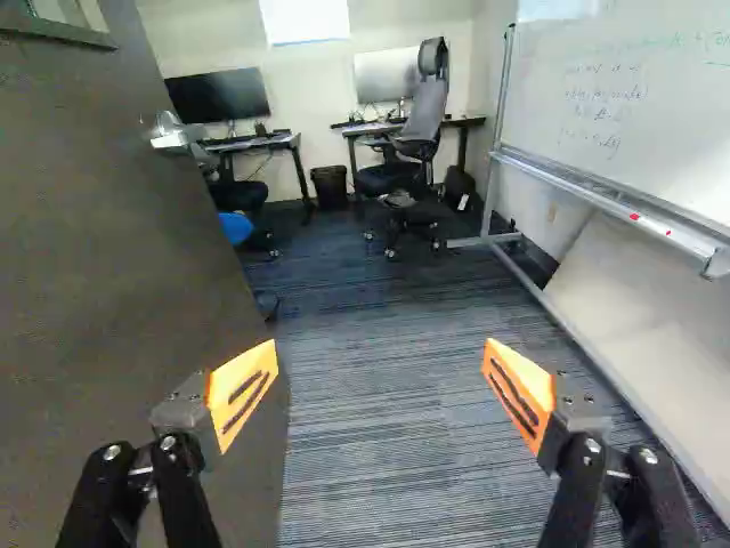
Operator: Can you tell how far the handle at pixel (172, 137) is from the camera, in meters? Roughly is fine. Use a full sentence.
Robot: In camera coordinates, the handle at pixel (172, 137) has a depth of 0.5 m.
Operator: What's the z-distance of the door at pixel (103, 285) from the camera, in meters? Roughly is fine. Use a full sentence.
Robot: The door at pixel (103, 285) has a depth from the camera of 0.3 m.
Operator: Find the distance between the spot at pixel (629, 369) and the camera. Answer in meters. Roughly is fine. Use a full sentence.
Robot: The distance from the camera to the spot at pixel (629, 369) comes out to 1.0 m.
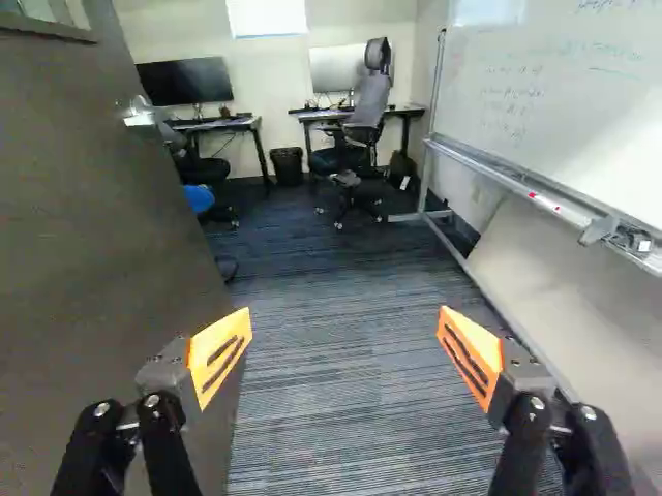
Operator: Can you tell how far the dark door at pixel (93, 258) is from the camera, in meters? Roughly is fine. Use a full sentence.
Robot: In camera coordinates, the dark door at pixel (93, 258) has a depth of 0.4 m.
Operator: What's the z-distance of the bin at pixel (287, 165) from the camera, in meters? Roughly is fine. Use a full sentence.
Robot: The bin at pixel (287, 165) has a depth from the camera of 2.8 m.
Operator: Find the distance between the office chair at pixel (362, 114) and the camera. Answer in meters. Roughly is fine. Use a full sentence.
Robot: The distance from the camera to the office chair at pixel (362, 114) comes out to 1.9 m.
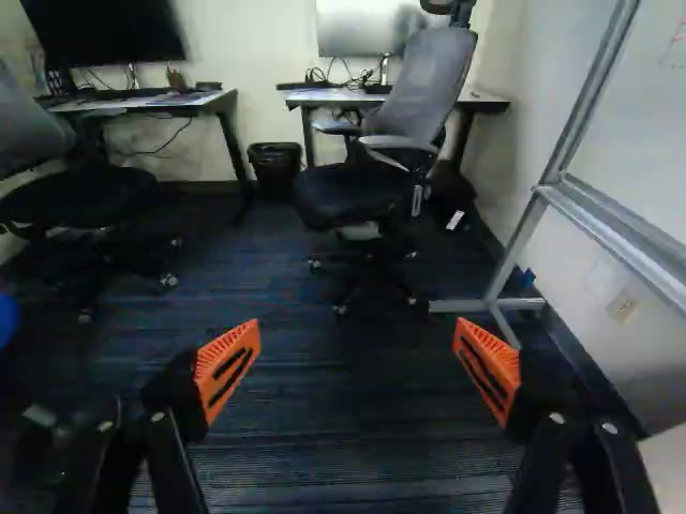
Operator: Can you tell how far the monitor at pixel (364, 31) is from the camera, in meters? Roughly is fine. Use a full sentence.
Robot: In camera coordinates, the monitor at pixel (364, 31) has a depth of 1.5 m.
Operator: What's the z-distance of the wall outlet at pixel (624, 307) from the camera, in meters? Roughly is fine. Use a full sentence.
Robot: The wall outlet at pixel (624, 307) has a depth from the camera of 0.8 m.
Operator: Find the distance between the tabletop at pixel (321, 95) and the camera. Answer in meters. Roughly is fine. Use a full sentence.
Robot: The distance from the camera to the tabletop at pixel (321, 95) comes out to 1.5 m.
